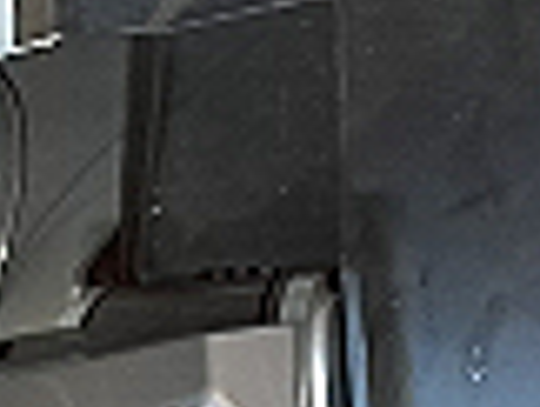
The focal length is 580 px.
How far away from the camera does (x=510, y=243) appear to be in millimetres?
388

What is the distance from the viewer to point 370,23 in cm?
46.1

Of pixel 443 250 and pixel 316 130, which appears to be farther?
pixel 316 130

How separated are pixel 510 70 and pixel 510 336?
185 millimetres

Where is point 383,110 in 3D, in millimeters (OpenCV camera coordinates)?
(85, -69, 440)

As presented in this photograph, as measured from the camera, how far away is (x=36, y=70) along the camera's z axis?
0.561m

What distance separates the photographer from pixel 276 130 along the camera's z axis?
501mm

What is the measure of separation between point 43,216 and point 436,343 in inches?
13.76

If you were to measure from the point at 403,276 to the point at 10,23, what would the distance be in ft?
2.272

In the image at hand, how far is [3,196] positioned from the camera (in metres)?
0.538

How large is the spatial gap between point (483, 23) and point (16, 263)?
16.98 inches

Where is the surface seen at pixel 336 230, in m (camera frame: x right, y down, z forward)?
(0.052, 0.021, 0.454)

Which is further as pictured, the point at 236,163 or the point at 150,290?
the point at 236,163

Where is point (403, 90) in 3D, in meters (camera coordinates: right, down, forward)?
(0.099, -0.084, 0.438)

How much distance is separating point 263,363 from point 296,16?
0.352 metres

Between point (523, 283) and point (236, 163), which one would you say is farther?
point (236, 163)

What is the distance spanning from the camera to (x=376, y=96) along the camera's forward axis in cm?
44.4

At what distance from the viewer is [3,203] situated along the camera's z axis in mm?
536

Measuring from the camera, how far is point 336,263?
0.446 m

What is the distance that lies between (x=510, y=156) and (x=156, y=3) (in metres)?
0.597

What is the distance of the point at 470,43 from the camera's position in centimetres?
43.0
